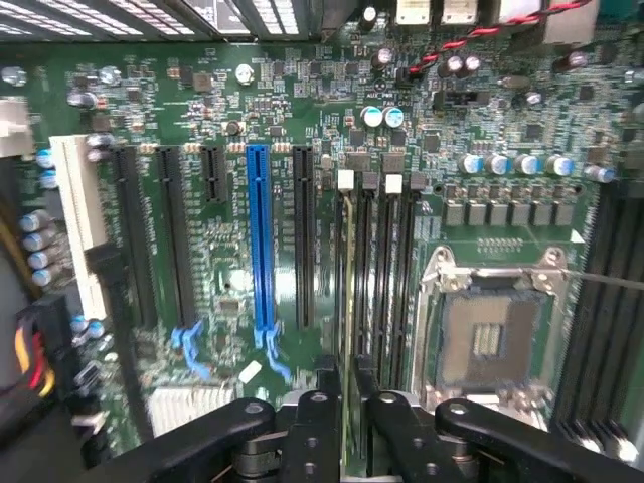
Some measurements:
i need the depth for the empty CPU socket at pixel (493, 337)
Report lengths in m. Leave out the unit. 0.208
Depth of the ram at pixel (348, 282) from the viewer, in m? Leave out the unit. 0.194
Any idea how far the ram at pixel (348, 282) is from the empty CPU socket at pixel (493, 337), in m? Leave out the unit. 0.085
is the surface at (318, 155) further away than 0.3 metres from cam no
